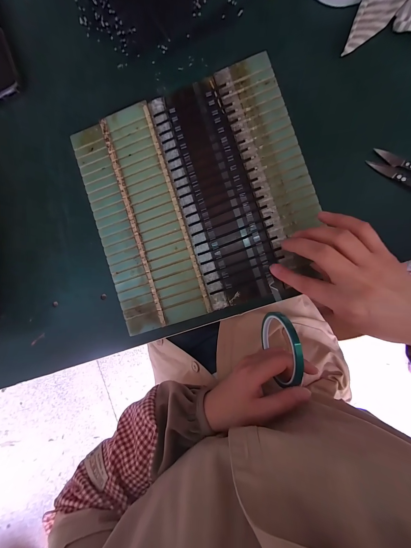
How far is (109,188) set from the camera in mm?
279

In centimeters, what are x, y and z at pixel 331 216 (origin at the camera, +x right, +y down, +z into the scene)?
(11.8, -5.4, 20.6)

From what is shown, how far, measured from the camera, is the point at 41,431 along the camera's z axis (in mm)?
1096

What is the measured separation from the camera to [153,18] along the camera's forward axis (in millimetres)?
266

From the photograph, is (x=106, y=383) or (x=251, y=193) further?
(x=106, y=383)

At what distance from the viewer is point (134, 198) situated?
271 millimetres

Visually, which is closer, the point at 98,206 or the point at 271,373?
the point at 271,373

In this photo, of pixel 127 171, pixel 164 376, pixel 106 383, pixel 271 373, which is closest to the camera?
pixel 271 373

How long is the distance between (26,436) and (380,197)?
5.513 feet

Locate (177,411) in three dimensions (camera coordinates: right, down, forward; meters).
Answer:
(-0.032, 0.160, 0.256)

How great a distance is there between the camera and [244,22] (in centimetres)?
26.1

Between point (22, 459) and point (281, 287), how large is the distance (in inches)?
64.12

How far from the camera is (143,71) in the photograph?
28.1 centimetres

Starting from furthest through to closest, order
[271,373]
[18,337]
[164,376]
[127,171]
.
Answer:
[164,376] > [18,337] > [127,171] > [271,373]

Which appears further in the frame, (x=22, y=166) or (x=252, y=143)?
(x=22, y=166)

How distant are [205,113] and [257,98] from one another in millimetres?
62

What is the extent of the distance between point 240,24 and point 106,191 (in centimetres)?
25.5

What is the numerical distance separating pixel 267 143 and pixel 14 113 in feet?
1.126

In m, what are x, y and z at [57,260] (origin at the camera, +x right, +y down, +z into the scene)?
(-0.198, -0.018, 0.295)

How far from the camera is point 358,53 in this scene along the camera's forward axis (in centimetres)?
24.4

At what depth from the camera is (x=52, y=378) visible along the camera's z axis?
3.592 ft

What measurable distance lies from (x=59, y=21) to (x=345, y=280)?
0.495 m

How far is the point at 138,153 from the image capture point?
0.272 meters
